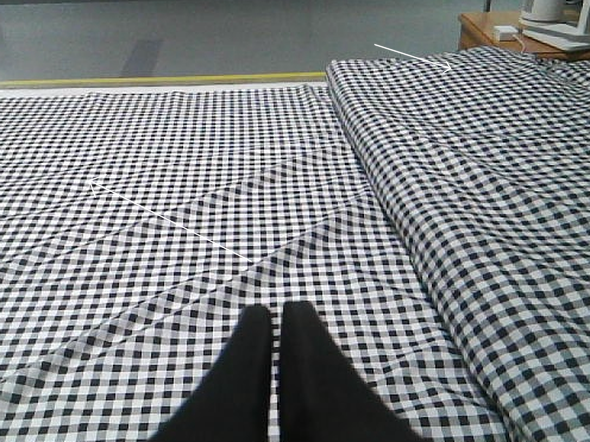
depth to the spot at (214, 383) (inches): 3.4
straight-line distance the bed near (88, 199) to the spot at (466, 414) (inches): 28.0
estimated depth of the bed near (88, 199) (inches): 40.3
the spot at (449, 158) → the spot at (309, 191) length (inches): 9.4
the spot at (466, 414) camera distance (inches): 24.8
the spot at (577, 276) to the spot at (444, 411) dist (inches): 8.6
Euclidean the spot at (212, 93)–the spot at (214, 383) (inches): 55.7
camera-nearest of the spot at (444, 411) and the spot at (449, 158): spot at (444, 411)
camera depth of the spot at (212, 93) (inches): 56.9
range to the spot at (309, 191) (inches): 40.5
